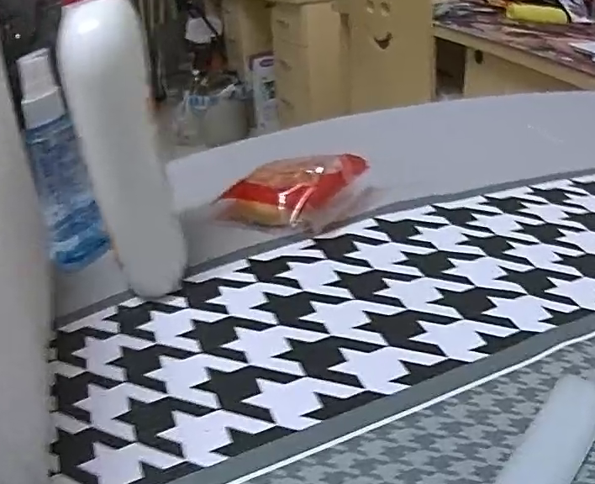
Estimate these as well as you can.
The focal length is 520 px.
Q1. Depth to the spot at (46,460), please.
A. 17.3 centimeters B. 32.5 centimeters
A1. A. 17.3 centimeters

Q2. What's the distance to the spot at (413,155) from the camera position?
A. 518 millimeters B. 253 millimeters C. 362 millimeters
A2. C. 362 millimeters

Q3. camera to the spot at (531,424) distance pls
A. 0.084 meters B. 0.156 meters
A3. B. 0.156 meters

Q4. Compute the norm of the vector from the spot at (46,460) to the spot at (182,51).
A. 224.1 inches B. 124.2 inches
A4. B. 124.2 inches

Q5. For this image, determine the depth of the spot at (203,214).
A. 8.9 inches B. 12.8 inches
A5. B. 12.8 inches

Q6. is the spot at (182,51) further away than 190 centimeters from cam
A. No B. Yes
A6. B. Yes

